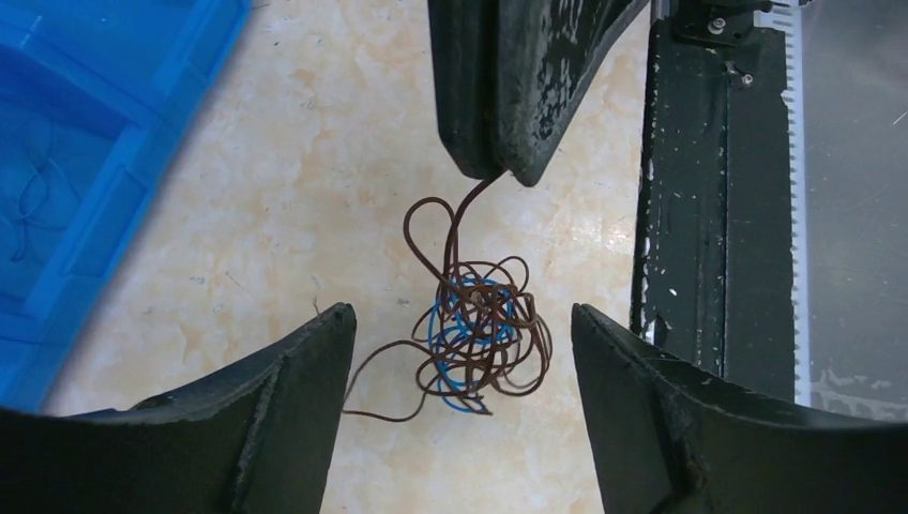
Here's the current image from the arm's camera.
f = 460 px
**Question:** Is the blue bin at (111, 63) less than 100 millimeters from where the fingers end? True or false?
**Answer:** False

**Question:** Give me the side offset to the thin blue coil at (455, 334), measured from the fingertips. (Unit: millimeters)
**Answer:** Left 4 millimeters

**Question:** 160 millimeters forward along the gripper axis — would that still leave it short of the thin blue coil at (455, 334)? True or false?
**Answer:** False

